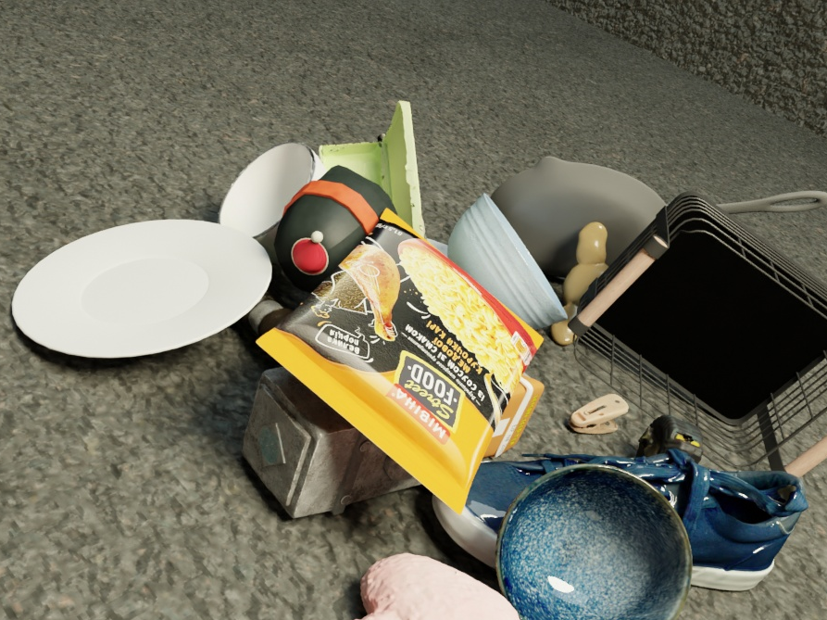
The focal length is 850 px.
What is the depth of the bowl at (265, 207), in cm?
79.8
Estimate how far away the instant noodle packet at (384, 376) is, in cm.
59.3
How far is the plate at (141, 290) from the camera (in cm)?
69.1
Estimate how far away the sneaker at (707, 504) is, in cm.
61.5
